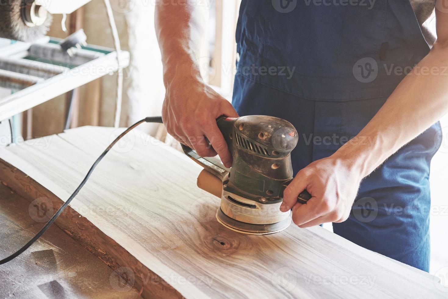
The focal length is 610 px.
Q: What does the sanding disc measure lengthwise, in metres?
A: approximately 0.14 metres
